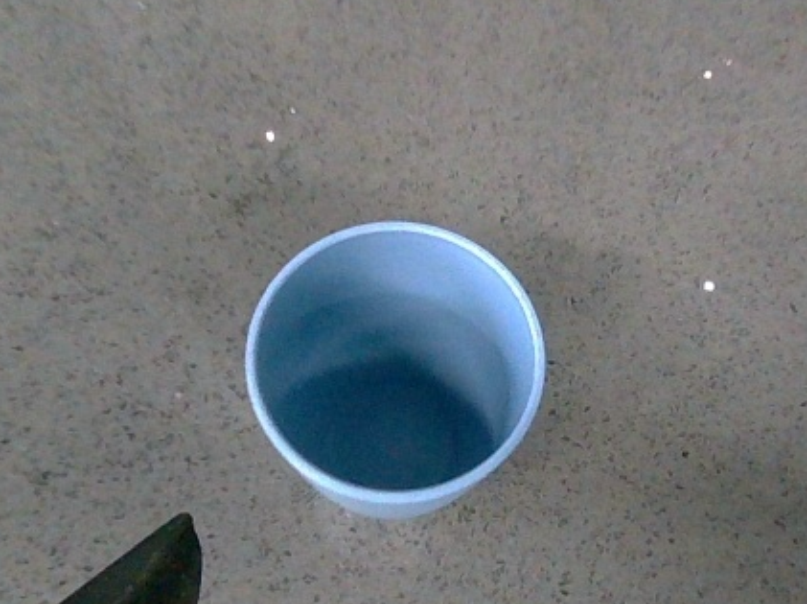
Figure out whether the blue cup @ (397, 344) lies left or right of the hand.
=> Left.
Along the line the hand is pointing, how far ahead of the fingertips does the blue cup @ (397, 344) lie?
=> 16.8 cm.
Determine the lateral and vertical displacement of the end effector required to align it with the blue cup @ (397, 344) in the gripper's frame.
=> Left: 2.4 cm / down: 5.6 cm.
